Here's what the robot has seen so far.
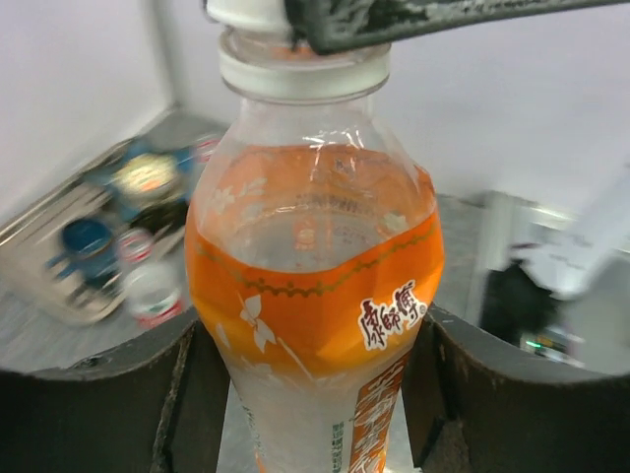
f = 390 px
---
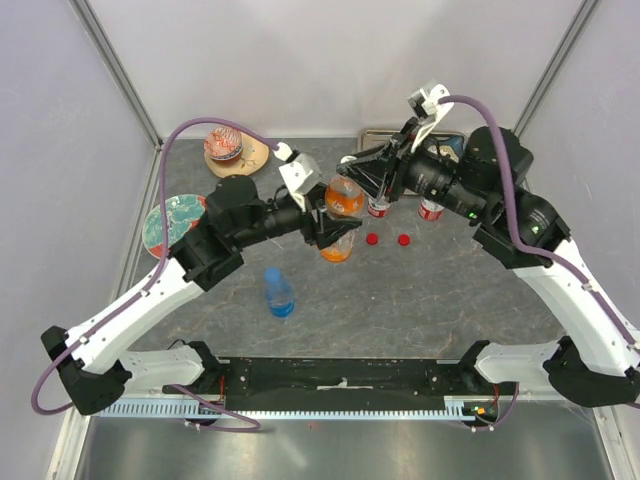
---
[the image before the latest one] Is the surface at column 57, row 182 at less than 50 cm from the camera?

No

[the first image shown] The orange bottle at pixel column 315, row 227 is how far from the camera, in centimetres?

Around 7.8 cm

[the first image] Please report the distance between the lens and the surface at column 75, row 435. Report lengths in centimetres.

Around 5.3 cm

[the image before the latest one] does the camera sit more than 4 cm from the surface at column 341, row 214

Yes

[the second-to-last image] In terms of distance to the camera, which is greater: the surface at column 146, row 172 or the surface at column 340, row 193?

The surface at column 146, row 172

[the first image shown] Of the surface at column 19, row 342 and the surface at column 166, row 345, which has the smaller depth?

The surface at column 166, row 345

